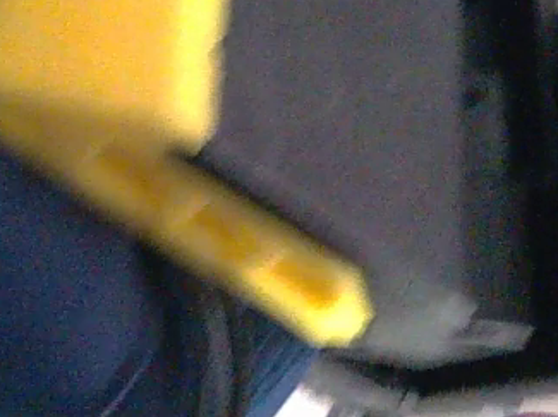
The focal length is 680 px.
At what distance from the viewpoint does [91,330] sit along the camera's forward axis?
0.07 meters

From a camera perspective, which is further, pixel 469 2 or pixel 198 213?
pixel 469 2

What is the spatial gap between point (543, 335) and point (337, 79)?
3.9 centimetres

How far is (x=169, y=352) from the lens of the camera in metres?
0.08

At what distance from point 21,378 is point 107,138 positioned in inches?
1.10

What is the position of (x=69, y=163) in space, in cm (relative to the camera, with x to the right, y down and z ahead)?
(-2.4, -0.5, 7.6)

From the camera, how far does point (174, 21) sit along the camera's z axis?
70 millimetres

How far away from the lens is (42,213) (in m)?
0.08

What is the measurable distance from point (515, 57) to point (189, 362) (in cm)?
6.2

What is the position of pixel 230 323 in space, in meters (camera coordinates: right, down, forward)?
(-0.006, 0.014, 0.084)

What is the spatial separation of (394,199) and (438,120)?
0.01 metres

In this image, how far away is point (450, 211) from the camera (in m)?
0.07

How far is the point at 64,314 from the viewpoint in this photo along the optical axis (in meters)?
0.07

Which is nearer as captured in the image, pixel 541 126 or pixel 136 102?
pixel 136 102

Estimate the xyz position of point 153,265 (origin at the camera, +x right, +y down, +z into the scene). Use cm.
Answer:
(-1.6, 0.7, 8.4)

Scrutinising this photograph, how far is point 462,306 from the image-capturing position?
0.07 metres

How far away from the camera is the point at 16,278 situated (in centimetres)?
7.3

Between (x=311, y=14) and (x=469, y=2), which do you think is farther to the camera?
(x=469, y=2)

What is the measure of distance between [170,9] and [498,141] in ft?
0.16

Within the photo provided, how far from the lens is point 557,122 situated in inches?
3.78
